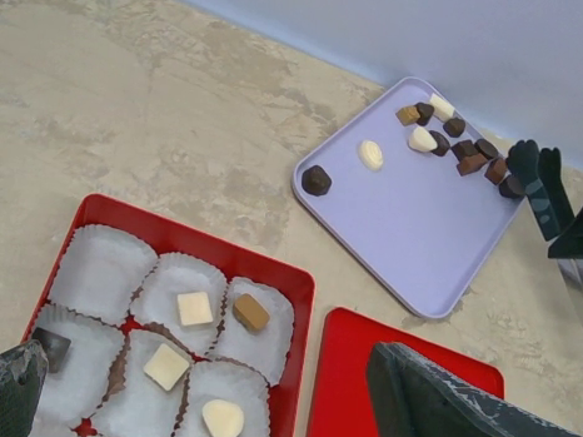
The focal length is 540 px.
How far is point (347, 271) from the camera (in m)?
0.543
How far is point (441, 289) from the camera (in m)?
0.573
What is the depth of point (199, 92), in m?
0.579
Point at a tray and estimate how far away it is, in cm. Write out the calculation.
Location: (419, 219)
Opposite edges: (346, 124), (484, 262)
Apparent size = √((484 - 346)² + (262 - 124)²) = 195 px
Physical size ≈ 22.4 cm
Depth = focal length × physical size / apparent size = 540 × 22.4 / 195 = 62.0 cm
